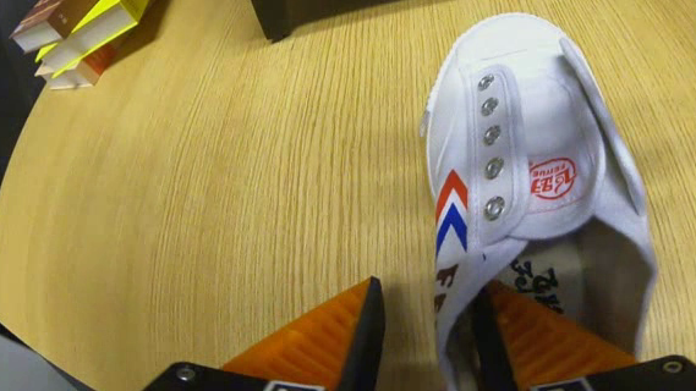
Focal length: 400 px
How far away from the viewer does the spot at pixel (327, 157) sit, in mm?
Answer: 225 mm
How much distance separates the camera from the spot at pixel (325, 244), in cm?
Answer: 20 cm
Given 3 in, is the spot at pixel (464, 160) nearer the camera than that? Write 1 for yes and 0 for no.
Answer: 0
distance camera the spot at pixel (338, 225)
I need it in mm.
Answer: 207 mm
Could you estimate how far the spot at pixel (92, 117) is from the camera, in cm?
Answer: 36 cm
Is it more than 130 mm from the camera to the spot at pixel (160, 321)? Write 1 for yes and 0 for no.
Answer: 1
